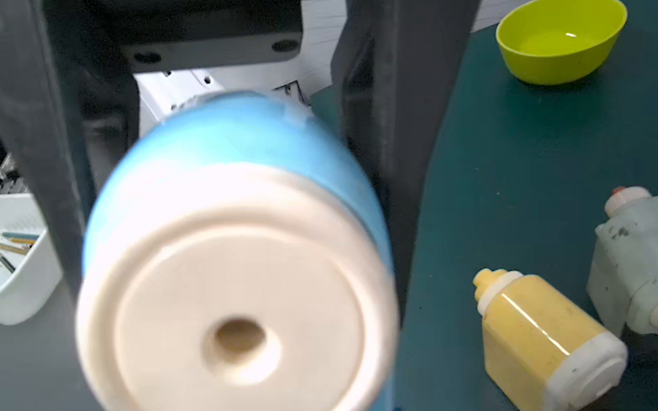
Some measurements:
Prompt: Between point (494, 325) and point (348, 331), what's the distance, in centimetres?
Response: 24.8 centimetres

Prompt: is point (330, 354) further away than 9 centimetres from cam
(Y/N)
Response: N

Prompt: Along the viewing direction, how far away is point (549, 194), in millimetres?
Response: 435 millimetres

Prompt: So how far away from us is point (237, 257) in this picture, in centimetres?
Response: 6.1 centimetres

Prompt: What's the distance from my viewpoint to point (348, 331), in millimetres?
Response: 67 millimetres

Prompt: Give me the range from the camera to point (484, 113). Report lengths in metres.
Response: 0.531 metres

